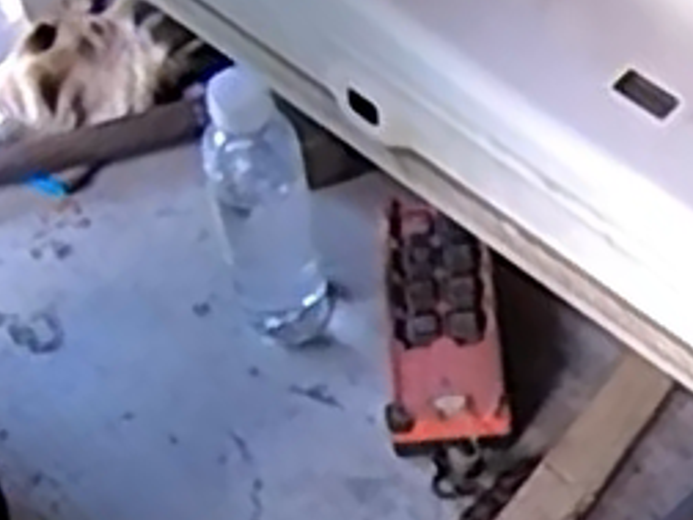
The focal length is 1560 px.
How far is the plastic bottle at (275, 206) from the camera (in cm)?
89.9
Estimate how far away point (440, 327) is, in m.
0.926
